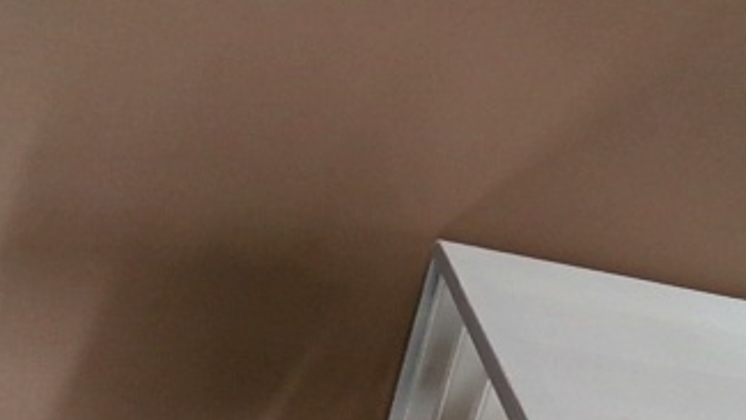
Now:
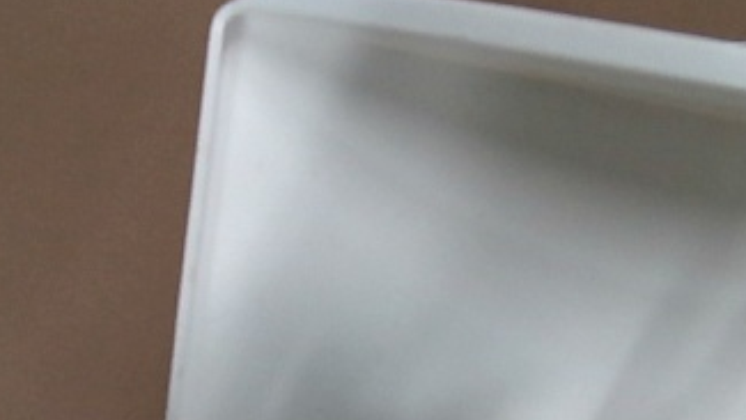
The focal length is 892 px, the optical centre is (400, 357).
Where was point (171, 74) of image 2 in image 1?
[216, 244]
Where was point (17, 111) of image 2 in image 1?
[128, 265]
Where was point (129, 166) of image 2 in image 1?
[192, 293]
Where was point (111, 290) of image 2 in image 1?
[180, 358]
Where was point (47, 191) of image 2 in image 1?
[144, 306]
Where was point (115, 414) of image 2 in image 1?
out of view
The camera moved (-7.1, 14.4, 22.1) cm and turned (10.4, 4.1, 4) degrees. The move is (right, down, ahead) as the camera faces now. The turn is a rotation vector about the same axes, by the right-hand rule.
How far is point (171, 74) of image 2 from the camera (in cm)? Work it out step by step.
Match in image 1: (216, 244)
Lens distortion: small
With the camera's turn undone = (216, 244) rotated by (-10.4, -4.1, -4) degrees = (147, 421)
Shift in y = 421 - 74 = 347 px
Pixels from centre = 421 - 357 = 64 px
Depth = (focal length * move down - pixels from centre * move ahead) / shift = (892 * 14.4 - 64 * 22.1) / 347 = (12844.8 - 1414.4) / 347 = 11430.4 / 347 = 32.9 cm
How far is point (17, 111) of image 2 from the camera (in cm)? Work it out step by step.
Match in image 1: (128, 265)
Lens distortion: small
With the camera's turn undone = (128, 265) rotated by (-10.4, -4.1, -4) degrees = (56, 449)
Shift in y = 449 - 111 = 338 px
Pixels from centre = 449 - 357 = 92 px
Depth = (focal length * move down - pixels from centre * move ahead) / shift = (892 * 14.4 - 92 * 22.1) / 338 = (12844.8 - 2033.2) / 338 = 10811.6 / 338 = 32.0 cm
